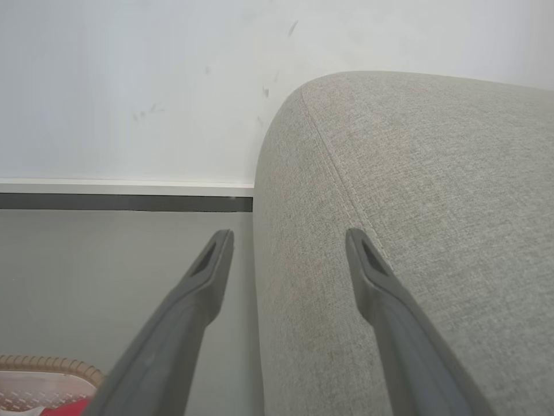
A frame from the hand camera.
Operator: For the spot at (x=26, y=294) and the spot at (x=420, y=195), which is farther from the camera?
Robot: The more distant is the spot at (x=26, y=294).
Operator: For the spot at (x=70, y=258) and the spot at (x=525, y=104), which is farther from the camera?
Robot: The more distant is the spot at (x=70, y=258).
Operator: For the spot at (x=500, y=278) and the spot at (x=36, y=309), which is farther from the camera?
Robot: The more distant is the spot at (x=36, y=309).
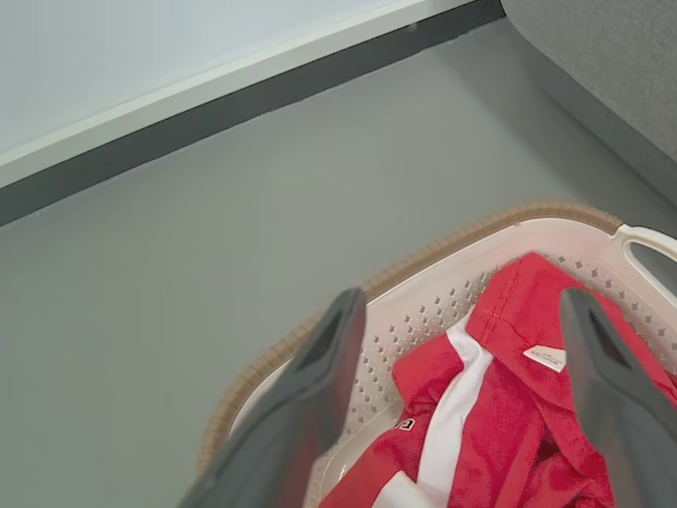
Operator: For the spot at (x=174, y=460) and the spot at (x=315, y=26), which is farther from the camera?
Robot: The more distant is the spot at (x=315, y=26).
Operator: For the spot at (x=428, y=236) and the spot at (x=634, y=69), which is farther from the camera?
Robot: The more distant is the spot at (x=428, y=236).
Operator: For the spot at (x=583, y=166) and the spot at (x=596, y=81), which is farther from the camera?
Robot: The more distant is the spot at (x=583, y=166).
